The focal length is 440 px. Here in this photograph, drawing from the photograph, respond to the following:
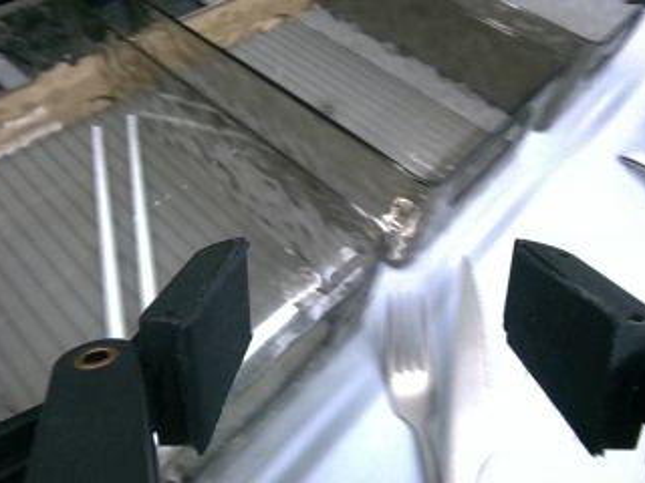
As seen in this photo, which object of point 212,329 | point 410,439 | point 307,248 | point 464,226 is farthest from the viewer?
point 464,226

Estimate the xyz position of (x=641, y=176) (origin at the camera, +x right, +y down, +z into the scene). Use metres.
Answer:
(0.239, -0.049, 0.315)

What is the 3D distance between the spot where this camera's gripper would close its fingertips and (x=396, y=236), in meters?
0.13

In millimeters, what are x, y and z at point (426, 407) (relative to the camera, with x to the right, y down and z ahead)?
(52, 83, 215)

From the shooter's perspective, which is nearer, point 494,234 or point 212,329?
point 212,329

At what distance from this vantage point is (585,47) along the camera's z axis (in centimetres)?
27.8

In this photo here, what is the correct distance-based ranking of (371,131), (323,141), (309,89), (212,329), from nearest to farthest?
(212,329) → (323,141) → (371,131) → (309,89)

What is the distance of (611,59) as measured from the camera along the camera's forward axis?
382mm

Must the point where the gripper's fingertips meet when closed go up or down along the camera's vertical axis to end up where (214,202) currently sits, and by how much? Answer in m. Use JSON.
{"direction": "up", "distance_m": 0.032}

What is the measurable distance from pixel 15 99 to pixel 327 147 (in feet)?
0.70

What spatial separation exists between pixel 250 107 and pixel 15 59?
15.0 cm

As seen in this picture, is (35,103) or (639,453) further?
(35,103)

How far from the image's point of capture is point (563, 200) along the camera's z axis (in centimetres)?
29.7

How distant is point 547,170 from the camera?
313 mm

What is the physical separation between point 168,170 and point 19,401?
0.15m

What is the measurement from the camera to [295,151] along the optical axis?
257 mm

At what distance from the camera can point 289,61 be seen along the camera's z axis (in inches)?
14.53

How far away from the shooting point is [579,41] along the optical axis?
278 mm

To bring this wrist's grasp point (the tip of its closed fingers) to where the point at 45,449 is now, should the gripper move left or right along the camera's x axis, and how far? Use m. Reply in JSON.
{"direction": "left", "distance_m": 0.046}

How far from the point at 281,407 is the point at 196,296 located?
0.15 metres

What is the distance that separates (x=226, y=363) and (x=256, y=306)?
158mm

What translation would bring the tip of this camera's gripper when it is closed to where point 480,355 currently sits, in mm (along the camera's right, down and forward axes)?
(64, 49, 100)

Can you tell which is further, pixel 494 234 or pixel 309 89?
pixel 309 89

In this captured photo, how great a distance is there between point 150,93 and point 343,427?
26.1cm

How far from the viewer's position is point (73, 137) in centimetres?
30.3

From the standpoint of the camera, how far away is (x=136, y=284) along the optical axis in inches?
9.62

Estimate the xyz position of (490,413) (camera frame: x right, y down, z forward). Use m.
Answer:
(0.085, 0.086, 0.215)
